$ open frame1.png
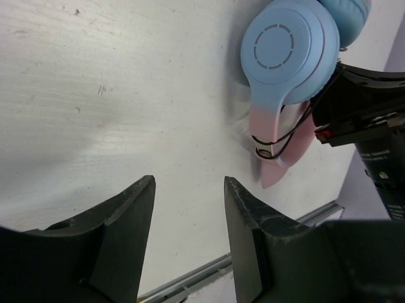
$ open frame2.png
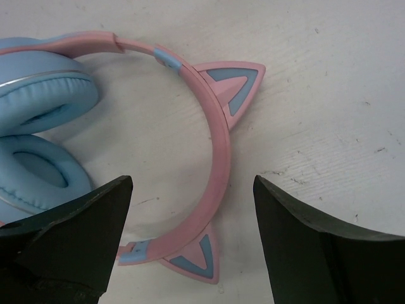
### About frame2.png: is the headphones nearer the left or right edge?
left

